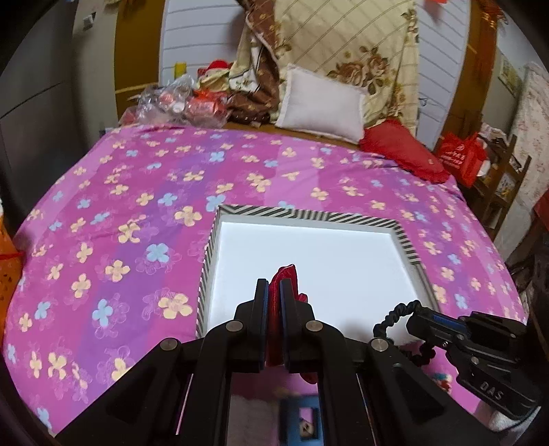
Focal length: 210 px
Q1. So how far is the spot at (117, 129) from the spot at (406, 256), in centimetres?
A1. 93.7 cm

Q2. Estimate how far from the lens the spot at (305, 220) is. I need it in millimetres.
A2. 348 mm

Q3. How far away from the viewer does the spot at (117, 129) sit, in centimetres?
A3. 54.4 cm

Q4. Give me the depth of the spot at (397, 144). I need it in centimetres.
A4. 71.3 cm

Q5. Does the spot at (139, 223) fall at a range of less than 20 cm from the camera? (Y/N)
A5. N

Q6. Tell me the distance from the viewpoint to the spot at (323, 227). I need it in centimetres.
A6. 36.0 cm

